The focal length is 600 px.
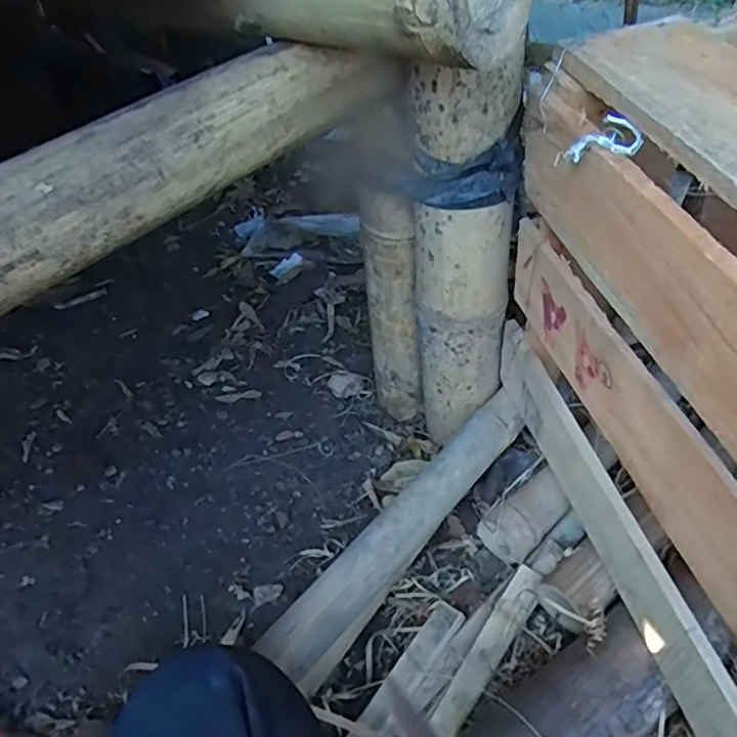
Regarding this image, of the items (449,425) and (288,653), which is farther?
(449,425)

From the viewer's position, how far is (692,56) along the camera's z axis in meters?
0.337

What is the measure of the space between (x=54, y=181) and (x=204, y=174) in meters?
0.085

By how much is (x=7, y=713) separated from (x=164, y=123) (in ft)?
1.812

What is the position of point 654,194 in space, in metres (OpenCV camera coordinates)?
(0.144, -0.087, 0.300)

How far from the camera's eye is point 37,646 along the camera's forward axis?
58.2 cm

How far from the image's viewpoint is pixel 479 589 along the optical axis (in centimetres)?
57.3

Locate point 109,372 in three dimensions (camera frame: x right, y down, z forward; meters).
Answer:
(-0.369, 0.005, 0.850)

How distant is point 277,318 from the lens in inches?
35.91

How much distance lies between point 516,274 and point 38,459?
0.612 meters

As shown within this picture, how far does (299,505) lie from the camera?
673mm

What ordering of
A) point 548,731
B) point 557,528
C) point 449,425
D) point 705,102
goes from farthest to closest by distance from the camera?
1. point 449,425
2. point 557,528
3. point 548,731
4. point 705,102

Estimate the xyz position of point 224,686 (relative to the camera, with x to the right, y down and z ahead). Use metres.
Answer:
(-0.089, 0.196, 0.368)

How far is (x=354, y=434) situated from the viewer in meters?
0.734

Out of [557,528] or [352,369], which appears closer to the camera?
[557,528]

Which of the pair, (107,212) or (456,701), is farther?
(456,701)

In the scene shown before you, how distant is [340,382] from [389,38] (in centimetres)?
51.1

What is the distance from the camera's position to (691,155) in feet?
0.927

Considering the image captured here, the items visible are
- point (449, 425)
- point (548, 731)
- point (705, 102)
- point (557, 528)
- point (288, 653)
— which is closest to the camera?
point (705, 102)

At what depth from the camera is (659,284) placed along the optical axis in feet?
1.014

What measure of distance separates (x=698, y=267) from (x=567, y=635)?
386 millimetres

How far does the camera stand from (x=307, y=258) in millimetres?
1036

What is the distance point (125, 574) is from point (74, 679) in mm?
102
